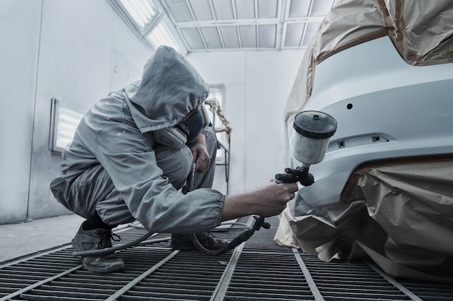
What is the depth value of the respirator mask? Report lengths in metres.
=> 1.47
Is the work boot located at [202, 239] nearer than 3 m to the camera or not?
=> Yes
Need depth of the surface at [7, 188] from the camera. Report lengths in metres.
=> 2.44
